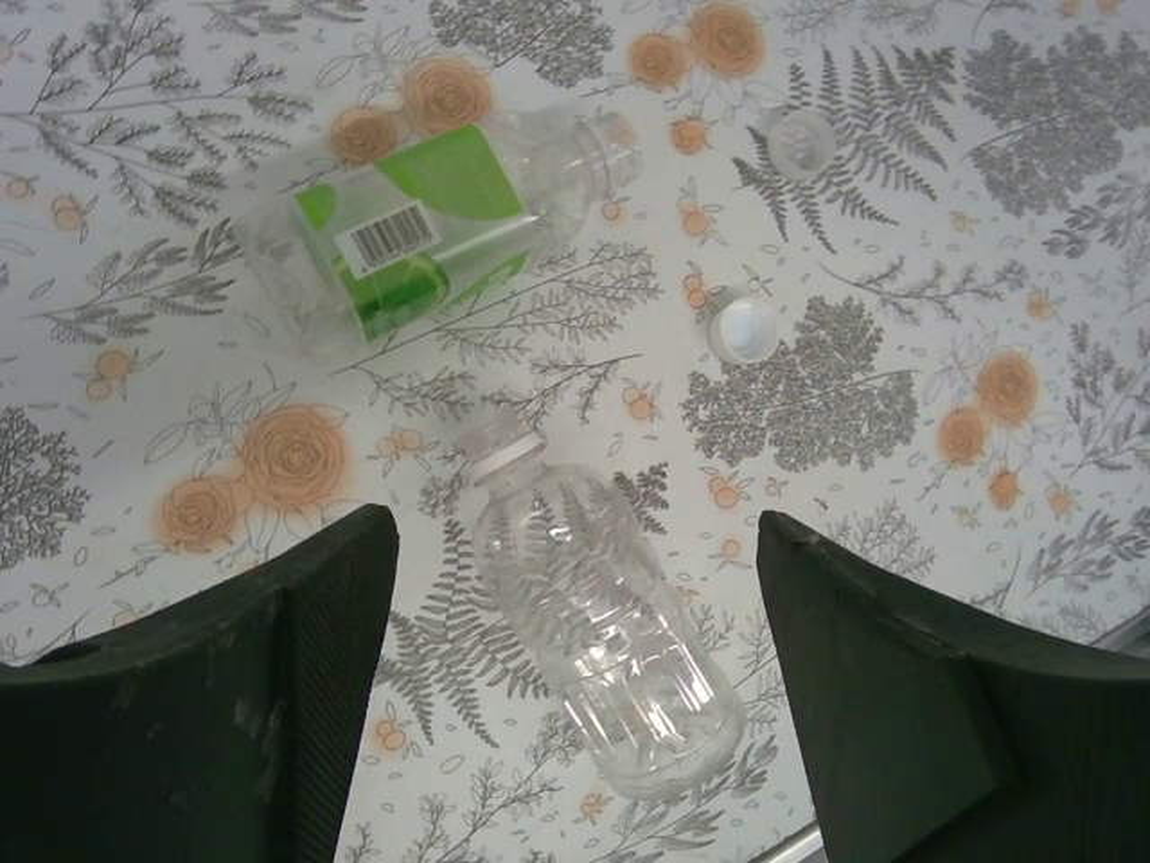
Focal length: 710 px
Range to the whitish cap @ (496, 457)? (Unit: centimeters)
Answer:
26.9 cm
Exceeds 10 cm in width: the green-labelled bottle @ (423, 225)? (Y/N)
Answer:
N
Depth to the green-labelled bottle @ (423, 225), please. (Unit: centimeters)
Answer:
25.2 cm
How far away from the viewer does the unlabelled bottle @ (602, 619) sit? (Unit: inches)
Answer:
12.5 in
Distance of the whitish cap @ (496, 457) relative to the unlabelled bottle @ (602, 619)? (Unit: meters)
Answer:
0.099 m
